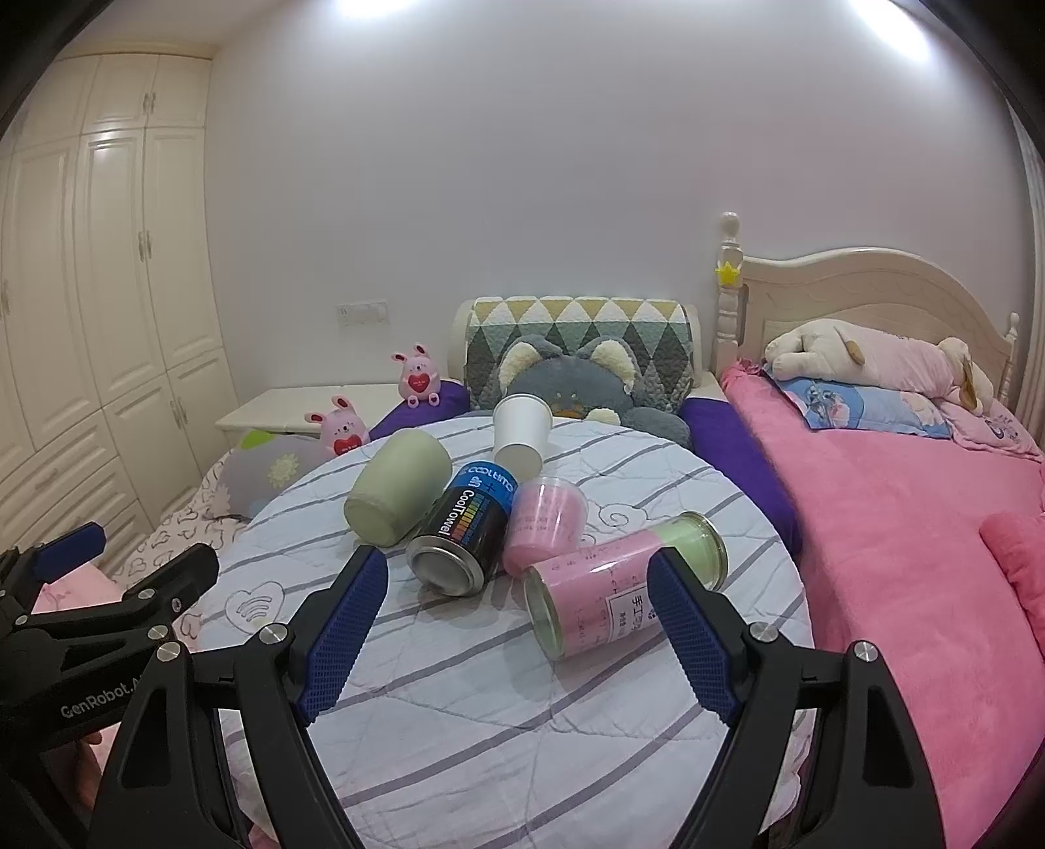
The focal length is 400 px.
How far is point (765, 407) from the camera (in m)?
0.915
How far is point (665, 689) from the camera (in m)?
0.207
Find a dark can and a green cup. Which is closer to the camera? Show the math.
Dark can: pixel (464, 533), depth ≈ 28.6 cm
Green cup: pixel (399, 497), depth ≈ 34.5 cm
Comparison: 28.6 < 34.5
Closer: dark can
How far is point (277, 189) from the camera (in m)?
1.201
